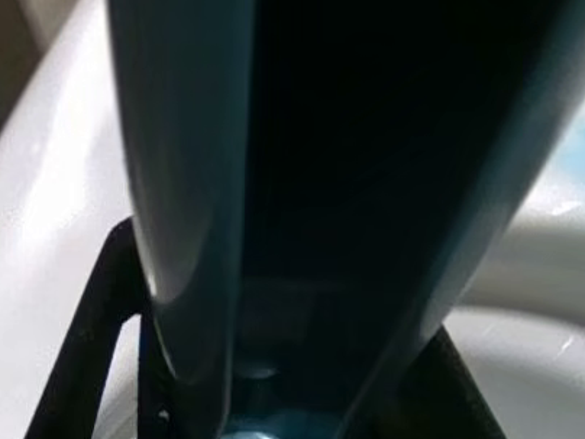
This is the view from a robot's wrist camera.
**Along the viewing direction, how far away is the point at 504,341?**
around 31.9 centimeters

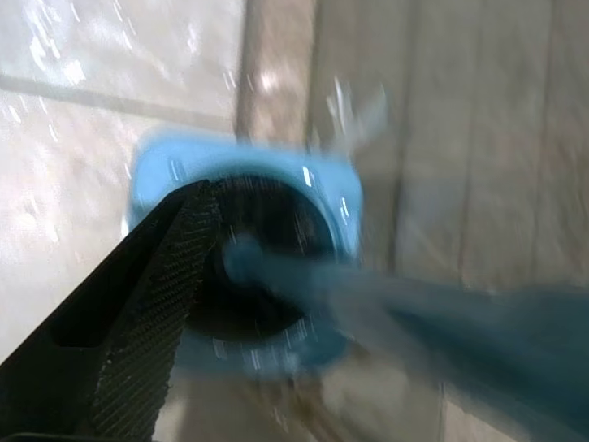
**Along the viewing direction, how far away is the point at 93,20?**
around 35.7 centimeters

